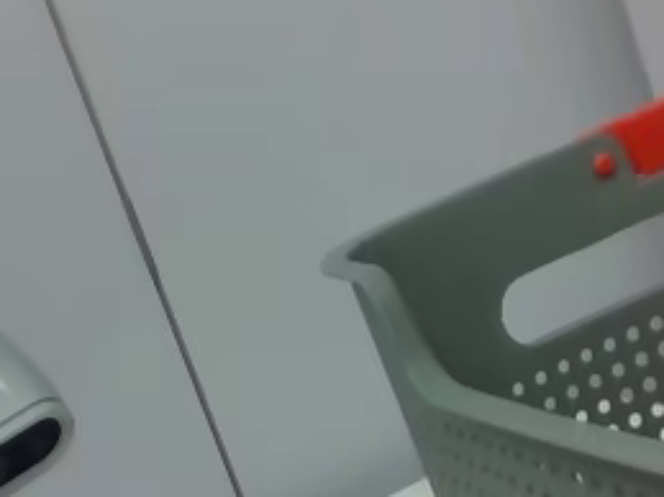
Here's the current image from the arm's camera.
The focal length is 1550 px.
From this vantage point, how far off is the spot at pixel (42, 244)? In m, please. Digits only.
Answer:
0.823
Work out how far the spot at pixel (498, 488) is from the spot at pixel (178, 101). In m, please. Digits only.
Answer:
0.435
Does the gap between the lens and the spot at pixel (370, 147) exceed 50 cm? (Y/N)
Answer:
Y.
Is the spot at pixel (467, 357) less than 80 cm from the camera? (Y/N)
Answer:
Y.
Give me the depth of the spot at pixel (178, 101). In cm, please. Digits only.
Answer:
84.6
